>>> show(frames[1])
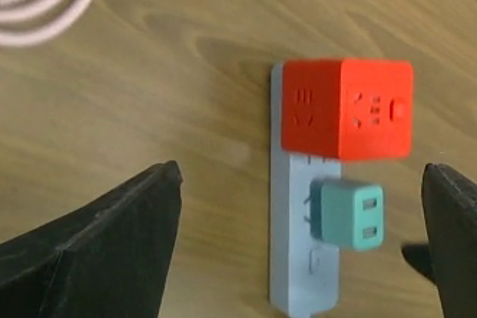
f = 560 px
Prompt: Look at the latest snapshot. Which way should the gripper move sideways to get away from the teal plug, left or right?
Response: left

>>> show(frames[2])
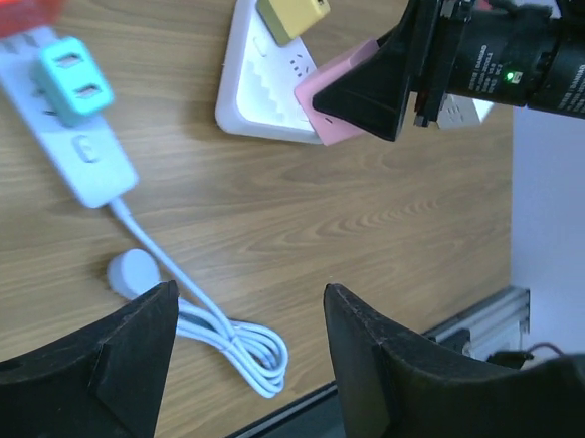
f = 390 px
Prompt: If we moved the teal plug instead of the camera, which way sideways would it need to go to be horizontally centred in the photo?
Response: right

